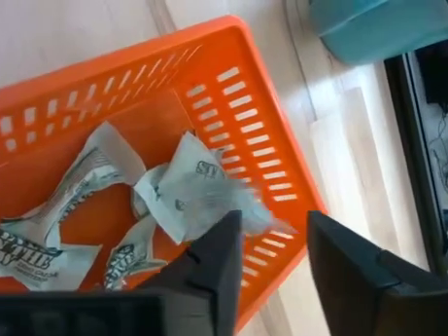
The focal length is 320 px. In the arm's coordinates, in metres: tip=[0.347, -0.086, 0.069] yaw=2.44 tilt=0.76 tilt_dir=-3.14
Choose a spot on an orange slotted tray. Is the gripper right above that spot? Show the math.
Orange slotted tray: pixel (235, 146)
Spot straight below the gripper: (204, 221)
Error right in the image: about 0.018 m
Error up in the image: about 0.040 m
Image right, in the arm's axes = (cos(yaw), sin(yaw)) = (cos(2.44), sin(2.44)) = (-0.764, 0.645)
Image up, in the arm's axes = (-sin(yaw), cos(yaw)) = (-0.645, -0.764)
Move = error right * image right + error up * image up = 0.018 * (-0.764, 0.645) + 0.040 * (-0.645, -0.764) = (-0.040, -0.019) m
Goal = tip + move = (0.347, -0.086) + (-0.040, -0.019) = (0.307, -0.105) m
Distance to move = sqrt((-0.040)^2 + (-0.019)^2) = 0.044 m
Lined up (within 0.02 m)? 0.044 >= 0.02, so no
